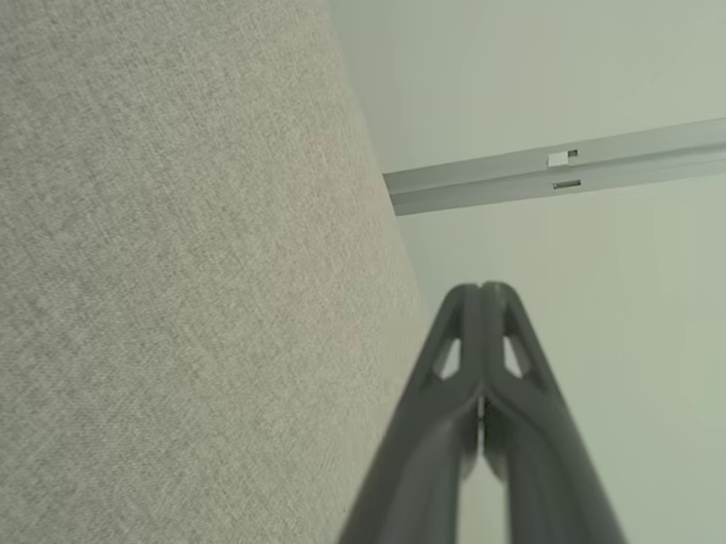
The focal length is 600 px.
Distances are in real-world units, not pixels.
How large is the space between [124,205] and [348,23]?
21.54 inches

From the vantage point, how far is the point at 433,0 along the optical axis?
617 millimetres

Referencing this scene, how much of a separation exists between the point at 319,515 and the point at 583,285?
1.865 ft

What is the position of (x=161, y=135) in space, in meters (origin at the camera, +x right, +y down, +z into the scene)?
(-0.063, -0.044, 0.204)

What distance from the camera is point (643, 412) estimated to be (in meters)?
0.80

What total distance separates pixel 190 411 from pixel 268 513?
59mm

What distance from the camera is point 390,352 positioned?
37.5 cm

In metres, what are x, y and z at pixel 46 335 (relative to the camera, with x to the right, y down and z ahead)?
(-0.076, 0.016, 0.159)

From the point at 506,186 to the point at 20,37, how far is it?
1.952 ft

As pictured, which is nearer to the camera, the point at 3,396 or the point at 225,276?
the point at 3,396

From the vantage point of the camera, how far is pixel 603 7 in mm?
560

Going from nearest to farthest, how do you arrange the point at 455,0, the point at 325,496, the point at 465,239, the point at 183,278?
the point at 183,278 < the point at 325,496 < the point at 455,0 < the point at 465,239

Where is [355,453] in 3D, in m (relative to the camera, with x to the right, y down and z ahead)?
(-0.002, 0.092, 0.304)

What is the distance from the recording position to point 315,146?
12.37 inches

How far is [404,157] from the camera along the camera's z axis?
74.4 centimetres

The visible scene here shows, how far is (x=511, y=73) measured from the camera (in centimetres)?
63.1

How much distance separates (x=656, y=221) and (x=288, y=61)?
526mm

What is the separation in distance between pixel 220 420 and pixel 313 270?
9.6 centimetres

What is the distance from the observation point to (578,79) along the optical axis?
609 millimetres

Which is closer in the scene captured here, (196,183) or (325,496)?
(196,183)

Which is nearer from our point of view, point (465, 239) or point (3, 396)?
point (3, 396)

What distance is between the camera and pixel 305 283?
281 millimetres

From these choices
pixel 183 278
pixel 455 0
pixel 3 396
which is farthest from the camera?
pixel 455 0
